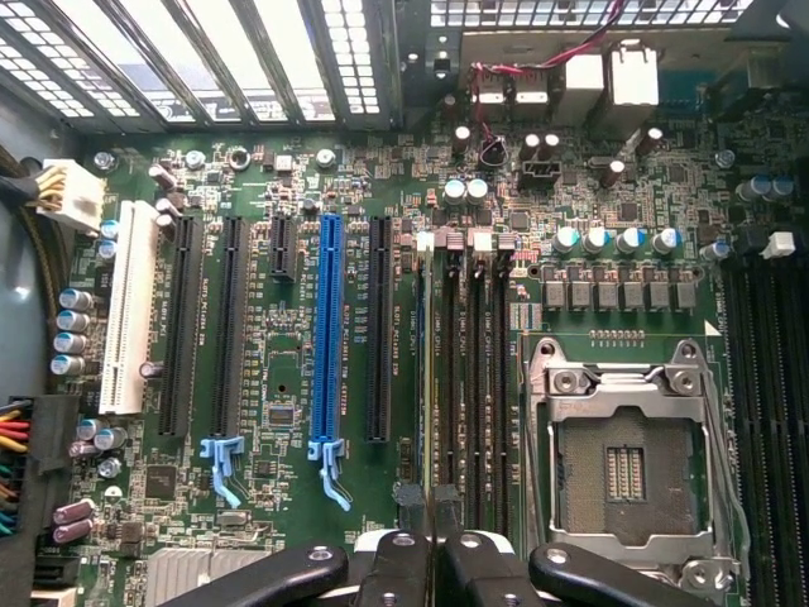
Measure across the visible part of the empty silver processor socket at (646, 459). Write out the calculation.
Physical size ≈ 7.1 cm
Edges: (539, 459), (727, 459)
Size in the image = 727 - 539 = 188 px
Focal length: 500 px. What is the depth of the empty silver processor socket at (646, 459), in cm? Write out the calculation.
Distance from the camera = focal length · physical size / size in the image = 500 · 7.1 / 188 = 18.9 cm
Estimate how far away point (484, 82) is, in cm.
20.5
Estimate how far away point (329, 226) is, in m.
0.20
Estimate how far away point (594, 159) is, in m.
0.21
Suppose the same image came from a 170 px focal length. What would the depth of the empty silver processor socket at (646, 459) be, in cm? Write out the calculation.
Distance from the camera = focal length · physical size / size in the image = 170 · 7.1 / 188 = 6.4 cm
